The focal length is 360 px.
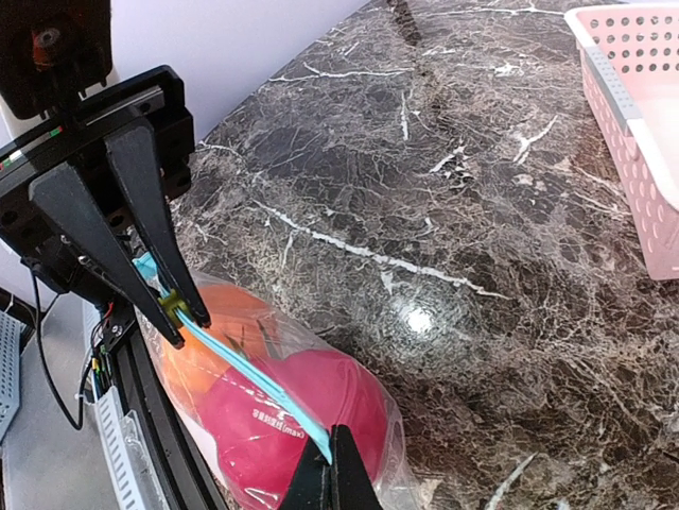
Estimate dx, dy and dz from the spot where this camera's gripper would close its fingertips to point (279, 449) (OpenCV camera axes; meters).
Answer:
(-0.016, 0.008, 0.007)

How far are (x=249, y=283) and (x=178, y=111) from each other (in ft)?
0.661

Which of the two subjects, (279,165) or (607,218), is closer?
(607,218)

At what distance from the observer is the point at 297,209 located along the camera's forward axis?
34.6 cm

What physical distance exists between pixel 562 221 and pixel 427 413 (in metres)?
0.156

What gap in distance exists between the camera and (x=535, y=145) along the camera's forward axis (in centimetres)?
25.5

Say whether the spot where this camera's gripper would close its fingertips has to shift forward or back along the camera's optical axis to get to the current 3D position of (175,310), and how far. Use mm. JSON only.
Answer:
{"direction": "forward", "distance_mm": 27}

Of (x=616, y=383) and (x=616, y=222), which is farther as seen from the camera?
(x=616, y=222)

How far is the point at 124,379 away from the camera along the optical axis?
1.123 feet

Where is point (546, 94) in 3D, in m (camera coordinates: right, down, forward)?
(0.203, -0.151, 0.275)

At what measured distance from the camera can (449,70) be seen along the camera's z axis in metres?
0.357

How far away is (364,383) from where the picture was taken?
131mm

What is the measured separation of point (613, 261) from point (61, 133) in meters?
0.295

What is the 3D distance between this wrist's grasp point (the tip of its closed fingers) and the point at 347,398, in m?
0.027

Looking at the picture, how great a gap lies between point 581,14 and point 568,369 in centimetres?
25.8

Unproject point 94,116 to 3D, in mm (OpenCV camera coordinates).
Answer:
(-94, -56, 117)

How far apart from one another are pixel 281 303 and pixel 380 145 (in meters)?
0.178

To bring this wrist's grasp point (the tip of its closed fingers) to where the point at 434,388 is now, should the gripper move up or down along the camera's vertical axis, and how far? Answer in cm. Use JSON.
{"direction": "down", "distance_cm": 2.7}

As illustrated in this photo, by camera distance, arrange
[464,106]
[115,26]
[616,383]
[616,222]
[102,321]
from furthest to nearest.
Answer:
[115,26]
[102,321]
[464,106]
[616,222]
[616,383]

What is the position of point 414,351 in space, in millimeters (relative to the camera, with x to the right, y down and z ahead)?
(54, 60, 222)

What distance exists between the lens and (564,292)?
0.191m

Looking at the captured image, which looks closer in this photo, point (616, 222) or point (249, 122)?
point (616, 222)

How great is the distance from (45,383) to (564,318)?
672 millimetres

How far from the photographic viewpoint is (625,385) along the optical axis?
14.6 centimetres

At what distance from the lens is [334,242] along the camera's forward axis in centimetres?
30.2

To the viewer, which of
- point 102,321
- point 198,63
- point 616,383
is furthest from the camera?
point 198,63

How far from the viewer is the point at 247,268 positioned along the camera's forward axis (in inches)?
13.25
